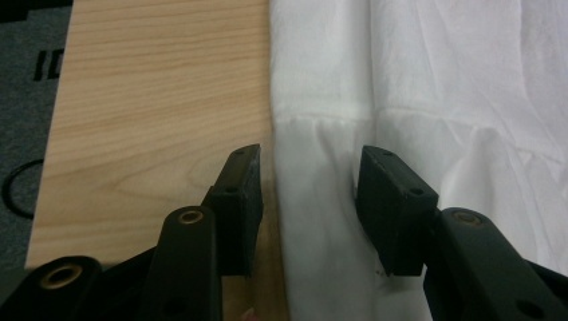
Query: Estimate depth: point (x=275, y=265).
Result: Somewhere near 93 mm.
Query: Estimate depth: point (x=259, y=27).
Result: Somewhere near 151 mm.
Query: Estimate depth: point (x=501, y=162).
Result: Somewhere near 105 mm.
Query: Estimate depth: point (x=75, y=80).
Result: Somewhere near 135 mm.
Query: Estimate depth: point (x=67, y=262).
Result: Somewhere near 60 mm.
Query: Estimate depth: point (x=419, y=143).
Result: Somewhere near 108 mm.
